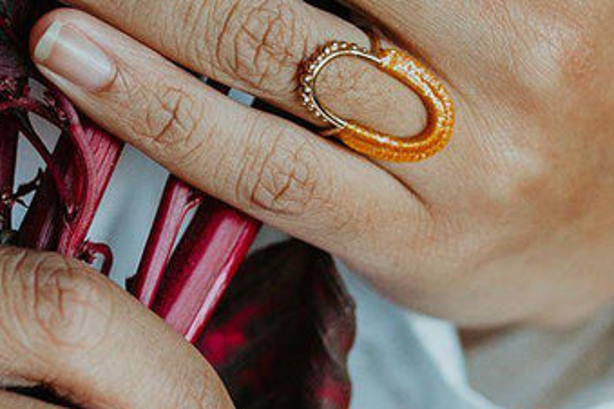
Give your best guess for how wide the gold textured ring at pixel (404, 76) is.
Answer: approx. 1.9 centimeters
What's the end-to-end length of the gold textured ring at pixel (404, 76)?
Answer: approx. 2.7 centimeters
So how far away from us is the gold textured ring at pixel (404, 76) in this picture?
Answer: approx. 31.6 centimeters
